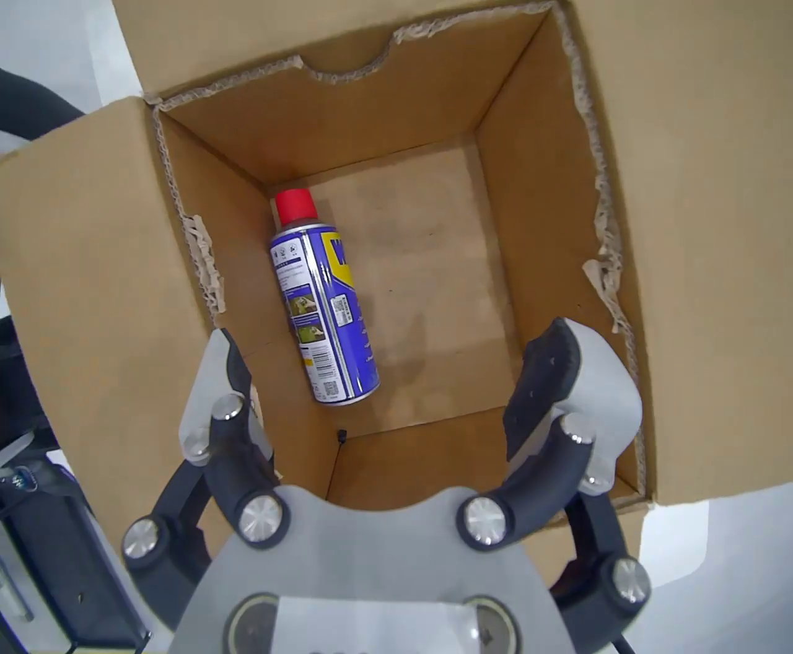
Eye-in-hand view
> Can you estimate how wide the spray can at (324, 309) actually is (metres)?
0.061 metres.
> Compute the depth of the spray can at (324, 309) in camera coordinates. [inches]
9.8 inches.
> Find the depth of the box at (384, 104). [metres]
0.203 metres.
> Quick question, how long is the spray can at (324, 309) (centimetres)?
19.2 centimetres.
